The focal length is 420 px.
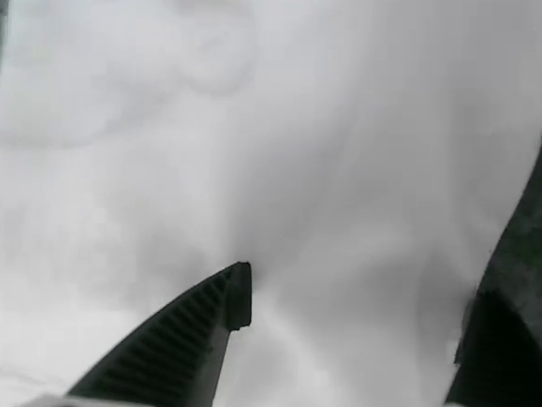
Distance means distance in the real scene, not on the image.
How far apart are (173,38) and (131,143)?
1.49 inches

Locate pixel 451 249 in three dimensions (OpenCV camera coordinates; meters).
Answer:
(0.054, 0.014, 0.124)

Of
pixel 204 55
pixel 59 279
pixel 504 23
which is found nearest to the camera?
pixel 504 23

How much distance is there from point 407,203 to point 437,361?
0.162ft

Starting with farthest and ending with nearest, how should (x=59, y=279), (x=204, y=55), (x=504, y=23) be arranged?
(x=59, y=279) → (x=204, y=55) → (x=504, y=23)

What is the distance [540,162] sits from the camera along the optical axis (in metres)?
0.118

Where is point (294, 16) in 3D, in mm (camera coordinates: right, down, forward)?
(7, -57, 129)

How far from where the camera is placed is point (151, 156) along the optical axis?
0.144 meters

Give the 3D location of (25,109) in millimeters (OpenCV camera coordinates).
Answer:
(-89, -34, 153)

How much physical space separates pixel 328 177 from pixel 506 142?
5.2 centimetres

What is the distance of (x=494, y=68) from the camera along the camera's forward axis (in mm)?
118

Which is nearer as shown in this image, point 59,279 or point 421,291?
point 421,291

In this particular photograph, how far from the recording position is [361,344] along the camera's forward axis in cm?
13.4

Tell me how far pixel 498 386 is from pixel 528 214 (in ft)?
0.192

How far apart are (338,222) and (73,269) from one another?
98 mm

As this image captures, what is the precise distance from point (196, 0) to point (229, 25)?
0.014 m

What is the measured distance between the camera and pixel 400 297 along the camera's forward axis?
12.9 centimetres

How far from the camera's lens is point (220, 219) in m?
0.141

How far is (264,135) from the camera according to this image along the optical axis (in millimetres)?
135

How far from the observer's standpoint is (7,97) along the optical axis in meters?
0.154

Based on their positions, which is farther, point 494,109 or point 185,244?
point 185,244

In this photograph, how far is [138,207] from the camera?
0.147 meters

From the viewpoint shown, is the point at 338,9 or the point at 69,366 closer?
the point at 338,9
